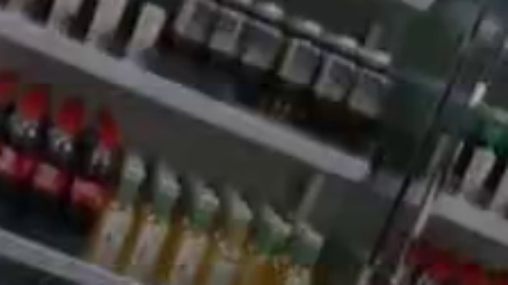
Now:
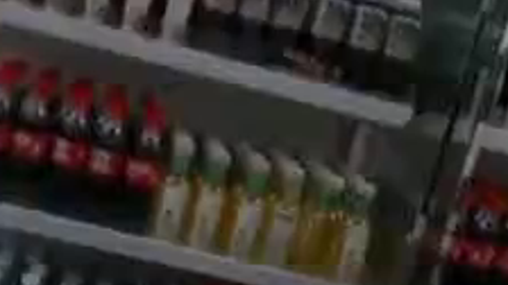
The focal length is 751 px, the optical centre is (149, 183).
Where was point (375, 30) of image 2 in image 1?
[342, 80]
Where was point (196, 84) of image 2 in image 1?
[156, 108]
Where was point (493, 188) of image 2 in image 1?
[438, 255]
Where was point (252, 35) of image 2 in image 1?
[219, 68]
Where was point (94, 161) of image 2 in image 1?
[39, 175]
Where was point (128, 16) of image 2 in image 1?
[94, 31]
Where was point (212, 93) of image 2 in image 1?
[171, 119]
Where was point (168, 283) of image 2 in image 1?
out of view
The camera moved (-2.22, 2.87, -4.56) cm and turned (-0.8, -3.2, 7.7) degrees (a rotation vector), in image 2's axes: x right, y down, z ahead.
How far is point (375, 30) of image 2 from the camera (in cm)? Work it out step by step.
Match in image 1: (342, 80)
Lens distortion: small
With the camera's turn undone = (342, 80) rotated by (0.8, 3.2, -7.7) degrees = (371, 39)
Disparity in y = 39 - 30 = 9 px, too small to triangulate
Depth by eye ≈ 141.8 cm
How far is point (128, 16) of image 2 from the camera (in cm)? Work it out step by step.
Match in image 1: (94, 31)
Lens distortion: small
With the camera's turn undone = (94, 31) rotated by (0.8, 3.2, -7.7) degrees = (115, 27)
Disparity in x = 115 - 128 = -13 px
Pixels from centre = 115 - 149 = -34 px
Depth = (focal length · move right - pixels from centre · move ahead) / disparity = (751 · (-2.22) - (-34) · (-4.56)) / (-13) = (-1667.22 - 155.04) / (-13) = -1822.26 / (-13) = 140.2 cm
